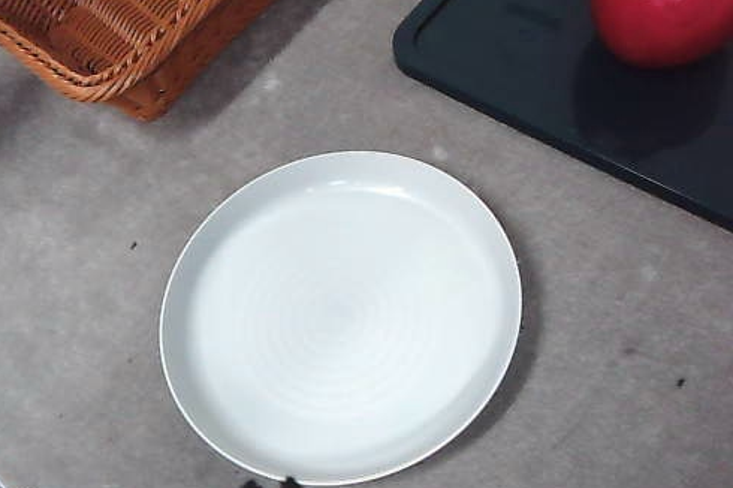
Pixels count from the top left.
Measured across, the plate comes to 18.4 cm.
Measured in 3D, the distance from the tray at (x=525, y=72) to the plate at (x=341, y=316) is 17.4 cm.
